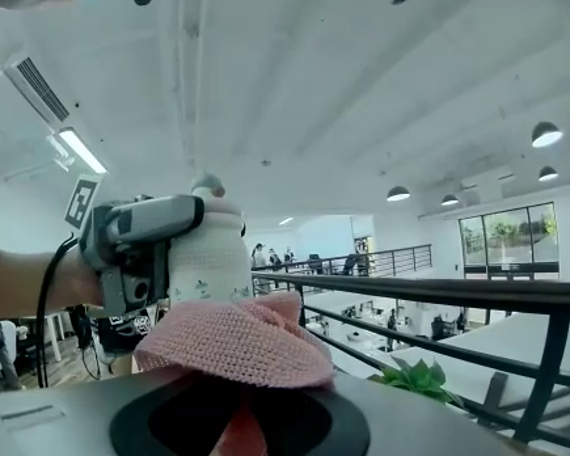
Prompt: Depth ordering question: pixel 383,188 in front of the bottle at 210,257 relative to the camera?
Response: No

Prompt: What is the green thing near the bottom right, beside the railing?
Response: It is a leafy plant.

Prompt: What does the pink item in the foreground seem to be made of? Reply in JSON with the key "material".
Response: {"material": "woven or knitted fibre"}

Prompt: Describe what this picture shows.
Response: A hand-held device is next to a white bottle and a pink woven item on a table by a black railing, overlooking a bright, open office.

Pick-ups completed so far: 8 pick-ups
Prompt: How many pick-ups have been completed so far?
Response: So far, 8 pick-ups have been completed.

